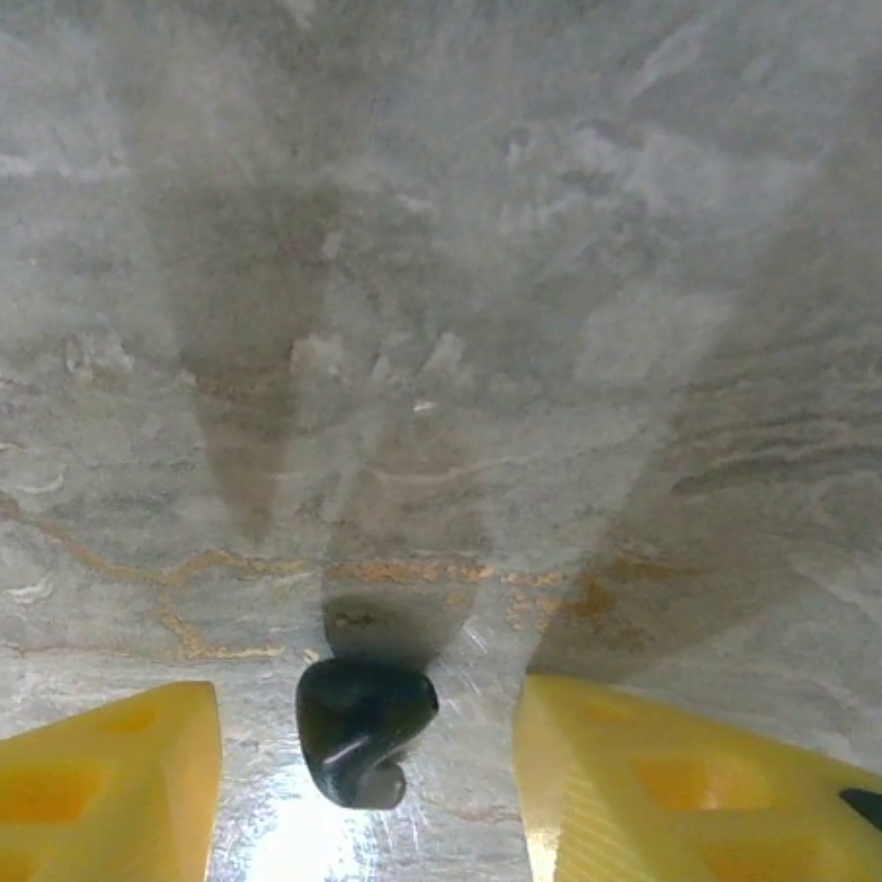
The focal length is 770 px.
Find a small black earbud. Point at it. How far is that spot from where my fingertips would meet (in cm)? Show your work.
Where the fingertips would meet: at (367, 714), depth ≈ 9.4 cm
Small black earbud: at (365, 728), depth ≈ 8.8 cm
Ahead = object depth − fingertip depth = 8.8 − 9.4 = -0.6 cm
Right of the fingertips ≈ 0.0 cm
Down from the fingertips ≈ 0.0 cm
Straight-line distance = √(ahead² + right² + down²) = √((-0.6)² + 0.0² + 0.0²) = 0.6 cm
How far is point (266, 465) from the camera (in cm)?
7.9
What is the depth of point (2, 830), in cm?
6.0
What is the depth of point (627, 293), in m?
0.06
